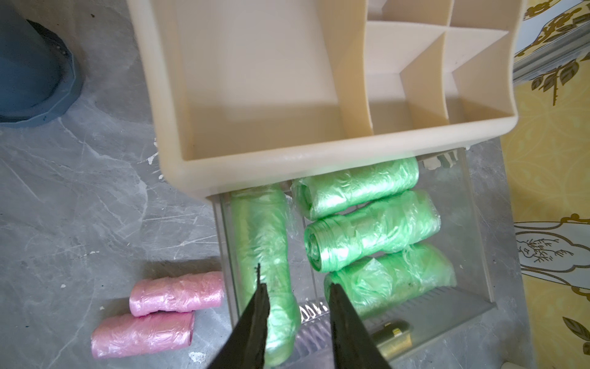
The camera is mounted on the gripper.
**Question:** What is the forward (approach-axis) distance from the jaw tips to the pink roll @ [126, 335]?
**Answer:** In the pointing direction, the distance still to close between the jaws and the pink roll @ [126, 335] is 7.0cm.

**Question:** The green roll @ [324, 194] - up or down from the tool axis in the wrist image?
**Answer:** In the gripper's camera frame, the direction toward the green roll @ [324, 194] is up.

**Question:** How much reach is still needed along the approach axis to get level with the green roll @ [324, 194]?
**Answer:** The gripper's remaining advance to be level with the green roll @ [324, 194] is 6.7cm.

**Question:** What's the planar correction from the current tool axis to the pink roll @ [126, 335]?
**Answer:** To center the pink roll @ [126, 335] on the tool axis, the gripper moves 19.1cm left and 16.1cm down.

